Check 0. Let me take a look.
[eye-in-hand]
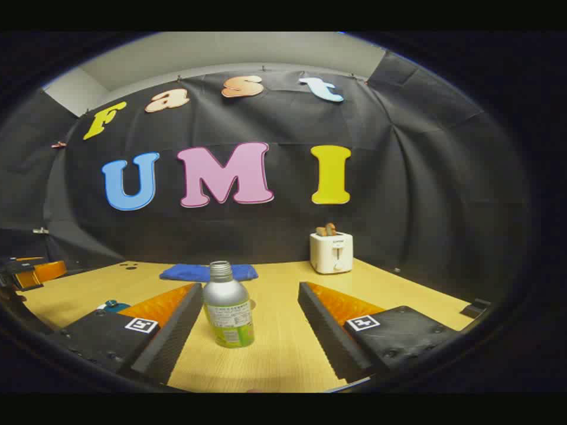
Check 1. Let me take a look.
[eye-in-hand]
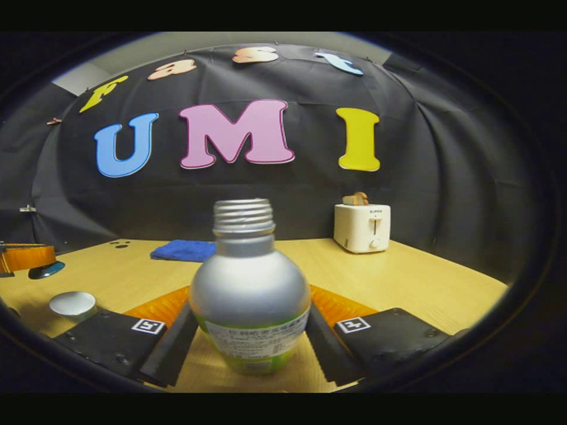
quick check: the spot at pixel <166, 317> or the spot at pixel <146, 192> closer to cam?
The spot at pixel <166, 317>.
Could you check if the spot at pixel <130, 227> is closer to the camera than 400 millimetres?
No.
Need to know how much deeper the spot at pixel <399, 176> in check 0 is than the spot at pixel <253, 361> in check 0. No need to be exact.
638 millimetres.
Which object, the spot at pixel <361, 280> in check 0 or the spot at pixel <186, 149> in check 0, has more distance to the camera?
The spot at pixel <186, 149> in check 0.
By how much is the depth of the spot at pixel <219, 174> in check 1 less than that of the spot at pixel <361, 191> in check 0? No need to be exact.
195 millimetres.
